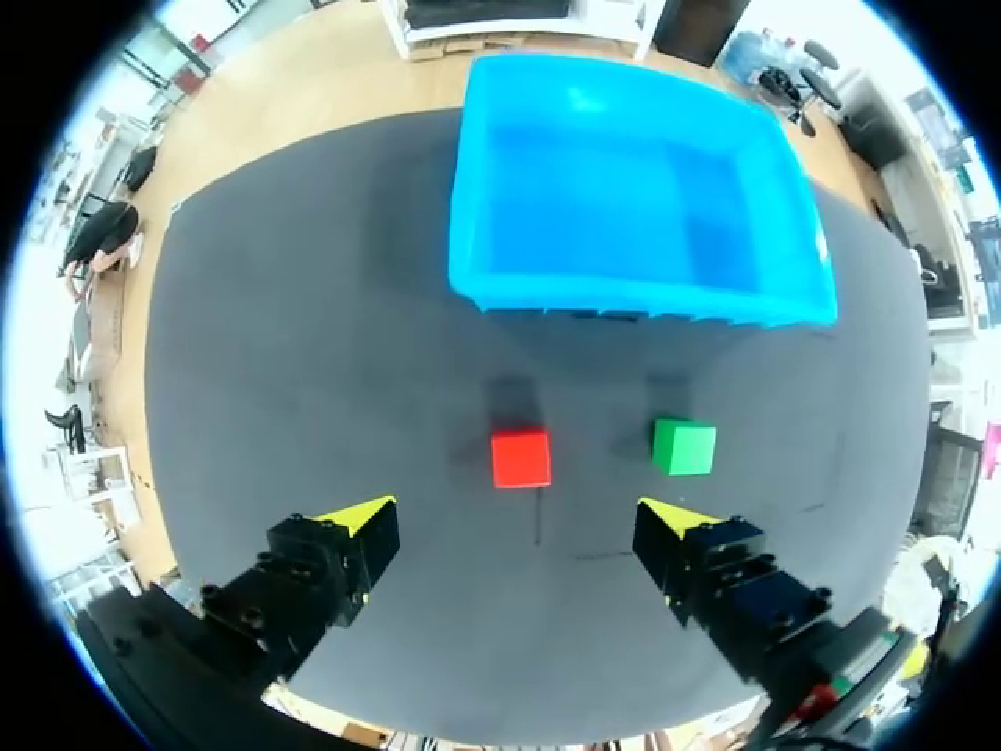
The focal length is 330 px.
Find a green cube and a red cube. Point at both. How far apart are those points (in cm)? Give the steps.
Green cube: pixel (684, 445), depth ≈ 16.8 cm
Red cube: pixel (520, 457), depth ≈ 17.2 cm
Gap in the image plane ≈ 9.4 cm
Depth gap = 17.2 − 16.8 = 0.4 cm
Distance = √(gap in the image plane² + depth gap²) = √(9.4² + 0.4²) = 9.4 cm
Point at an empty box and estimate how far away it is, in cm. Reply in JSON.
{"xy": [635, 196], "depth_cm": 19.2}
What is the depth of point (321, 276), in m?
0.201
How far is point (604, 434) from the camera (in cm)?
19.8
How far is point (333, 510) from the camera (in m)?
0.200
